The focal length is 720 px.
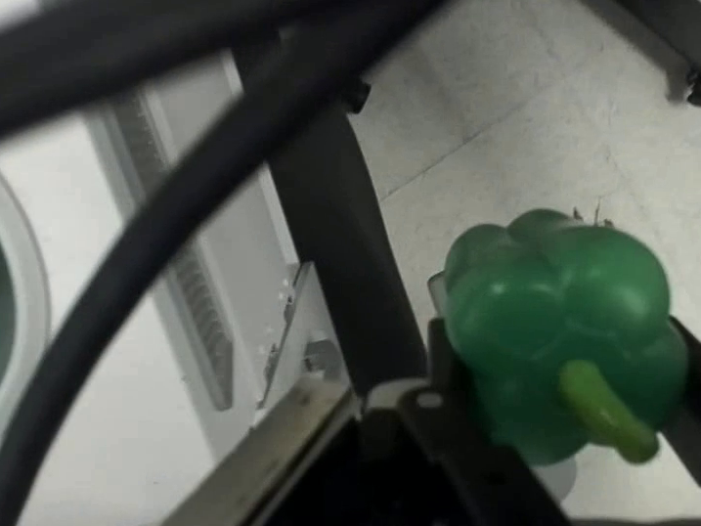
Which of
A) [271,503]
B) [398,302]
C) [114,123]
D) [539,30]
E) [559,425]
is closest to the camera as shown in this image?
[271,503]

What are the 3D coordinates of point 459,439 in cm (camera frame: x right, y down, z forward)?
(1.7, 2.7, 10.8)

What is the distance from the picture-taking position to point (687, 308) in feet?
3.939

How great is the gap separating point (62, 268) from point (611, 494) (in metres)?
1.272

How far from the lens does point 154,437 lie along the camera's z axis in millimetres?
281

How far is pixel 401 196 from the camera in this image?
1.158 metres

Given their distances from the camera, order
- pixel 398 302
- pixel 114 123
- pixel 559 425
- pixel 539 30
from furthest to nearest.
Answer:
pixel 539 30
pixel 398 302
pixel 114 123
pixel 559 425

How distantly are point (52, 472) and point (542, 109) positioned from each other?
3.237ft

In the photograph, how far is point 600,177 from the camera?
3.755ft

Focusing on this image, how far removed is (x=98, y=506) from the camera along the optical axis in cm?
28.9

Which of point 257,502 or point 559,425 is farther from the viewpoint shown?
point 559,425

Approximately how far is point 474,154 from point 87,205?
93.9 cm

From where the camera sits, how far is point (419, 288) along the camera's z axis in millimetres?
1200

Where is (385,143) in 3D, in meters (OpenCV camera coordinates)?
(0.057, -0.188, 1.137)

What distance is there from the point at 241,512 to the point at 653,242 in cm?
120.0

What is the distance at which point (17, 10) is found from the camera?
242mm

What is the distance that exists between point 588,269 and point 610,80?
1085 mm

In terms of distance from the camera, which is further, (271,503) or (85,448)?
(85,448)

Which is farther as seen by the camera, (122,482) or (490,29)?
(490,29)

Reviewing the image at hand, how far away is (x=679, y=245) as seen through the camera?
117.3 cm

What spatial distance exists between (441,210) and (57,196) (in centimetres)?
94.1

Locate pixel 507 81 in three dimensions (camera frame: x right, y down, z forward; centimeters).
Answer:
(24.6, -28.3, 110.9)

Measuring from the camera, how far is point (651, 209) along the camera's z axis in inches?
45.55
